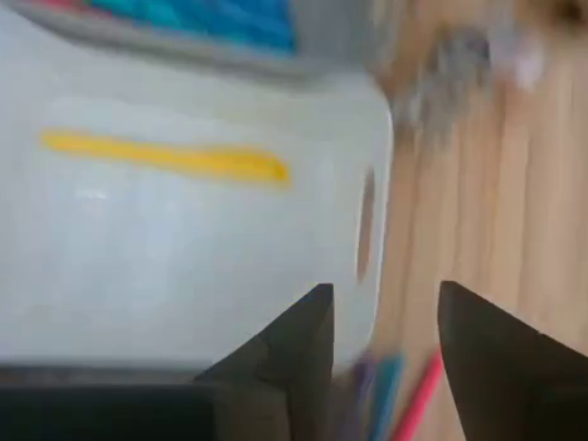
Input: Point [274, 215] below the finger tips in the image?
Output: no
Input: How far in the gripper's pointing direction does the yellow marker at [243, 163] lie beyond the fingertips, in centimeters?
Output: 15.6 centimeters
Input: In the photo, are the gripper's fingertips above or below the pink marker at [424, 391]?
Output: above
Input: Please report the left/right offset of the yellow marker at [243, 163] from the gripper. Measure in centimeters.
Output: left by 7.8 centimeters
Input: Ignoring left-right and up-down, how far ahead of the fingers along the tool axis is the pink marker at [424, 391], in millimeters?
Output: 131 millimeters
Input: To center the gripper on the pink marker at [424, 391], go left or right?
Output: right
